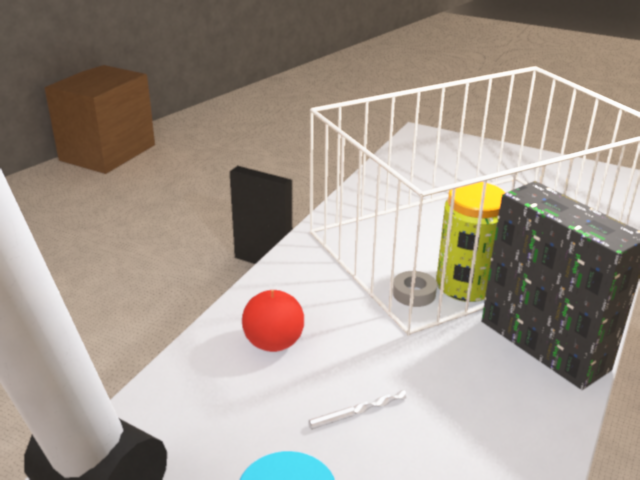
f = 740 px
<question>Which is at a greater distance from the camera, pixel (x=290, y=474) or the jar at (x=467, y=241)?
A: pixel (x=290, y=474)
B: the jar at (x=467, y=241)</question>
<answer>B</answer>
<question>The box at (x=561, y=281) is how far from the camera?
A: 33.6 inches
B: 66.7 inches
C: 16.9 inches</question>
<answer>A</answer>
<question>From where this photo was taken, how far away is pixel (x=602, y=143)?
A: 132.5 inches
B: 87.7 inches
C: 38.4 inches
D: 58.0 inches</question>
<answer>A</answer>
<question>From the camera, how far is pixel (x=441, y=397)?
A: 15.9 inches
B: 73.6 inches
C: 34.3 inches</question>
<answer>C</answer>
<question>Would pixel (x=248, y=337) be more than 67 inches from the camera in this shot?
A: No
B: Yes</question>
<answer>A</answer>
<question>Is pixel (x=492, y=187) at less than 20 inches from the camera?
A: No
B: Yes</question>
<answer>A</answer>
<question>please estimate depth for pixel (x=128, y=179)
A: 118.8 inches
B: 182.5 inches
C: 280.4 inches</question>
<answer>A</answer>
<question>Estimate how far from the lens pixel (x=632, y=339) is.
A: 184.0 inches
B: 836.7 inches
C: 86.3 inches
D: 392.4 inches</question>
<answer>C</answer>
